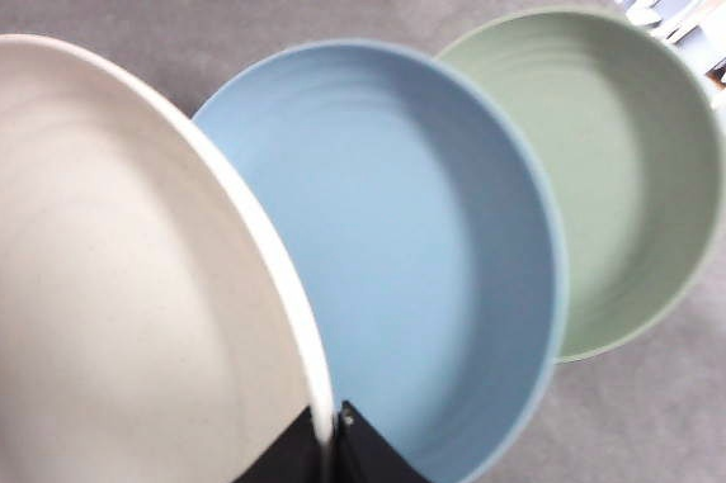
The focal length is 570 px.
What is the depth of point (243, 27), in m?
0.465
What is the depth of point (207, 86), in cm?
42.3
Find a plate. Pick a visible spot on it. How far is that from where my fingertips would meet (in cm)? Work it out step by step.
Where the fingertips would meet: pixel (329, 421), depth ≈ 13.3 cm
Plate: pixel (402, 195), depth ≈ 24.7 cm
Forward = object depth - fingertip depth = 24.7 - 13.3 = 11.4 cm
Right of the fingertips ≈ 3.2 cm
Down from the fingertips ≈ -7.4 cm
Straight-line distance = √(forward² + right² + down²) = √(11.4² + 3.2² + (-7.4)²) = 14.0 cm
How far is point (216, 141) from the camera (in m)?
0.267
